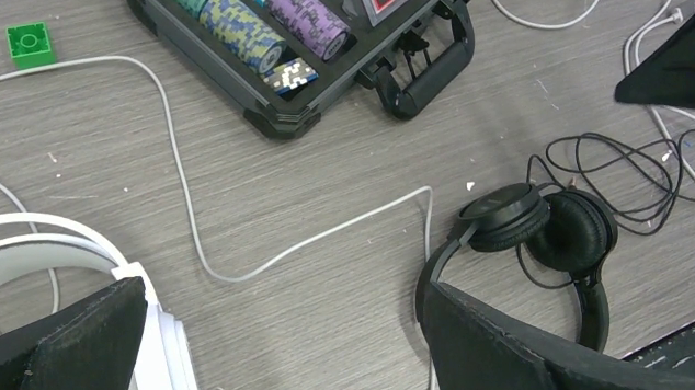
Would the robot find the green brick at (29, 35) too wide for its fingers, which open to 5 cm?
no

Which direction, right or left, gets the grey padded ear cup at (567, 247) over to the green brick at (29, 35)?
left

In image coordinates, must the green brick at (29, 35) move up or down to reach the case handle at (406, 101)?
down

